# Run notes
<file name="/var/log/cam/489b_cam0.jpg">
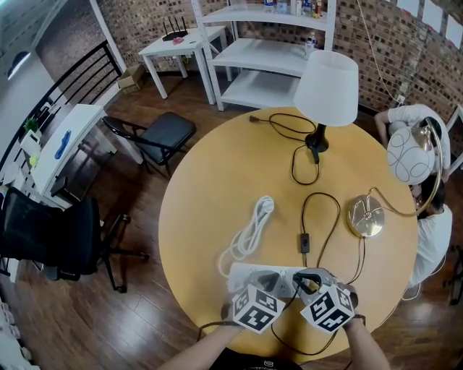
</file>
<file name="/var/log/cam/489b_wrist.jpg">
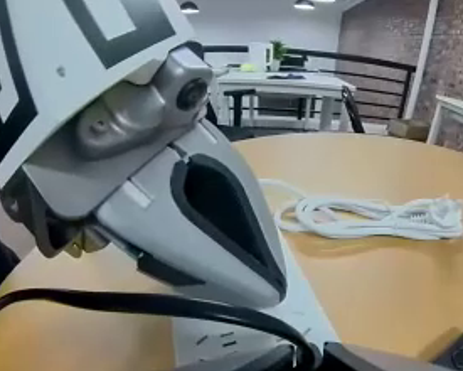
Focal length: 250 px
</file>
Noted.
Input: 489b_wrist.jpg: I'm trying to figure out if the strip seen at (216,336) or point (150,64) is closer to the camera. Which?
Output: Point (150,64).
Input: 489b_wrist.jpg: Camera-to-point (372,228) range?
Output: Its depth is about 22.0 cm.
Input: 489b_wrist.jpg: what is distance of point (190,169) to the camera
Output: Maybe 14.0 cm.
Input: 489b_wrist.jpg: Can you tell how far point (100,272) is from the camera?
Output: 23.0 cm, roughly.
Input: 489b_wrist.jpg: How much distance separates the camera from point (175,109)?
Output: It's 12.4 cm away.
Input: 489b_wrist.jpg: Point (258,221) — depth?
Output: About 14.6 cm.
